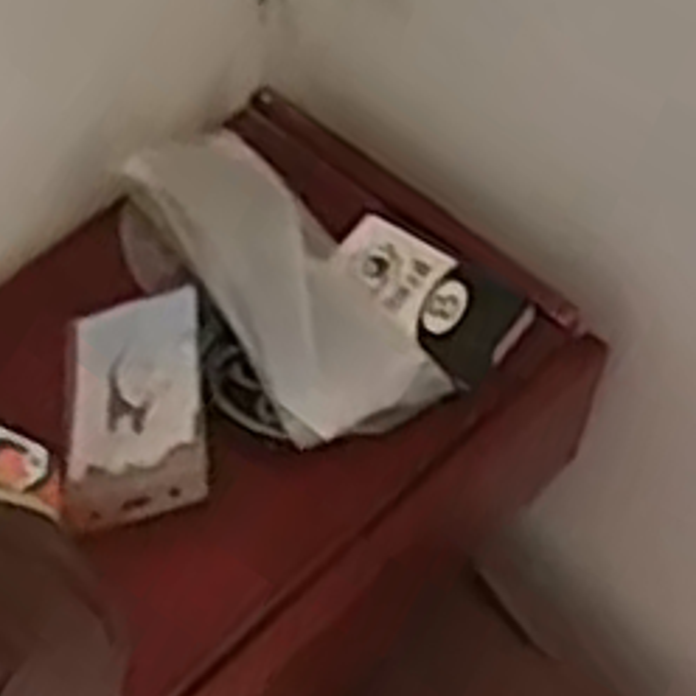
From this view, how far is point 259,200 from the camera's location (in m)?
0.741

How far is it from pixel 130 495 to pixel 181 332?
0.258 ft

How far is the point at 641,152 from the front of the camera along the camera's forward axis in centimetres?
75.5

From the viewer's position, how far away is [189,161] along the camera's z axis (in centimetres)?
75.3

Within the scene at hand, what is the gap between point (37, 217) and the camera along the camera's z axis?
950 millimetres

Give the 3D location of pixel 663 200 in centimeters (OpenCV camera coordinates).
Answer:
(14.4, -6.7, 76.7)

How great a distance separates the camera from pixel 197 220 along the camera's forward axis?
0.728 meters

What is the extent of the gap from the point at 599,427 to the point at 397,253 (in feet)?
0.630

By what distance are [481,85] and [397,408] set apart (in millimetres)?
180

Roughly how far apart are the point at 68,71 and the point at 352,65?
0.580ft

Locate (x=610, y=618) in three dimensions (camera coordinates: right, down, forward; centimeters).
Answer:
(14.3, 14.8, 92.7)

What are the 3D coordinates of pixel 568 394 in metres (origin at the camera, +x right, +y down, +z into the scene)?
(0.098, 0.020, 0.747)

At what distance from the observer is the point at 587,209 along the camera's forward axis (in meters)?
0.793

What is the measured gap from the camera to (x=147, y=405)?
69.9cm

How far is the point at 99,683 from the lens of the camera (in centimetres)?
62.1

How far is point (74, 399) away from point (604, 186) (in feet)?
0.863

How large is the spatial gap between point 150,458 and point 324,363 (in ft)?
0.267

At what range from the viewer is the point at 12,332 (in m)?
0.751
